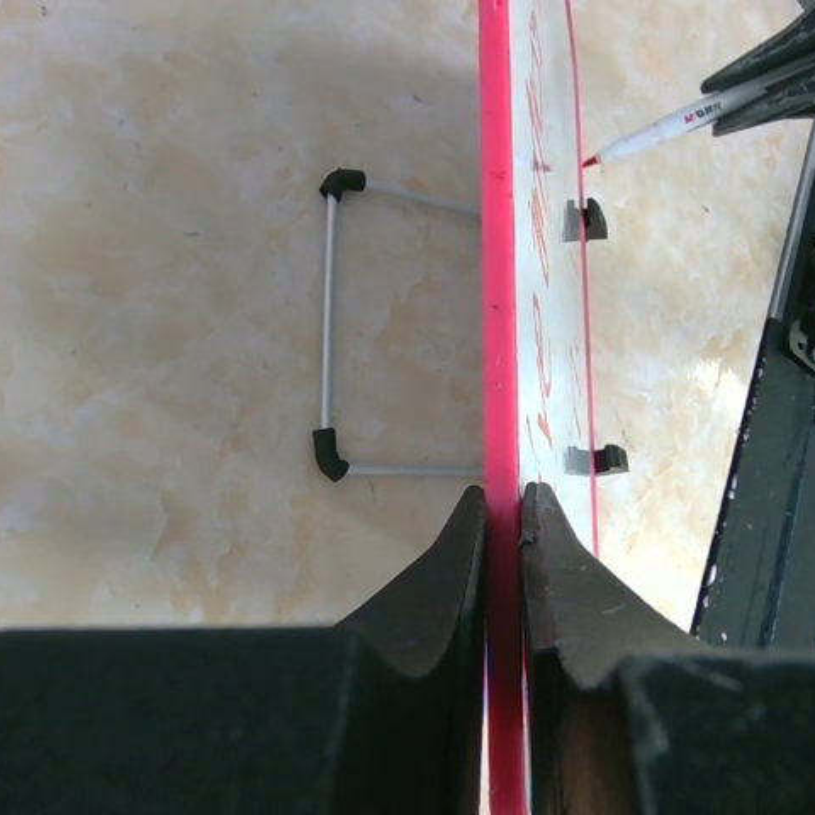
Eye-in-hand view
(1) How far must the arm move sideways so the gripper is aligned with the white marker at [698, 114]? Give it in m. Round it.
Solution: right: 0.08 meters
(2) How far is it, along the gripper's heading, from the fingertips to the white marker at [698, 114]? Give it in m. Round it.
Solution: ~0.20 meters
